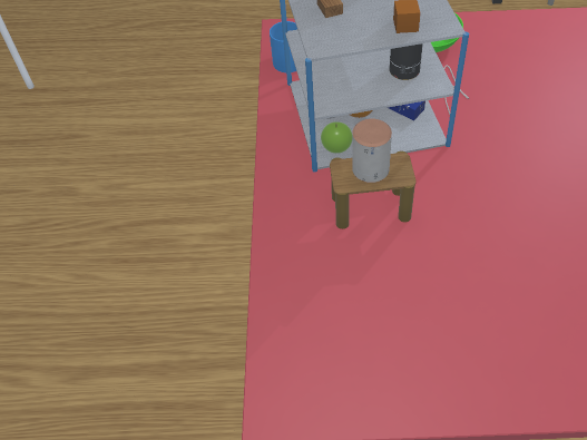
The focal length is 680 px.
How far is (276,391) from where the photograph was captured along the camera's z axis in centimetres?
121.1

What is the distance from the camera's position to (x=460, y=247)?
1369mm

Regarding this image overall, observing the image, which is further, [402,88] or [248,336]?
[402,88]

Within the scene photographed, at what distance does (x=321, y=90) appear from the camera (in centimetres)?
144.5

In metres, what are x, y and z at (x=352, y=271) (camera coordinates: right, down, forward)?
(0.117, 0.101, 1.353)

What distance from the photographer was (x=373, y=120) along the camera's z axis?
1.292m

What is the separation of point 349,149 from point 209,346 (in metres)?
0.972

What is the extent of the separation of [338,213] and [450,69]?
0.569 meters

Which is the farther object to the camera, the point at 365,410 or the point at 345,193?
the point at 345,193

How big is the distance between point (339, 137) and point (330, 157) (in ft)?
0.201

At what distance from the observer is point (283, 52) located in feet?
5.502

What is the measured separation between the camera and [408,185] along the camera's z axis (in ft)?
4.371

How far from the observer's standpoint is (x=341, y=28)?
4.354 ft

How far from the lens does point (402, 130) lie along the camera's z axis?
1570 mm

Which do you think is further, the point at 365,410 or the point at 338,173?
the point at 338,173

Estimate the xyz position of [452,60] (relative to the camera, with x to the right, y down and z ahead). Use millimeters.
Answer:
(406, -406, 1718)

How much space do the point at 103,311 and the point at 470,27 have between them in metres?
1.482
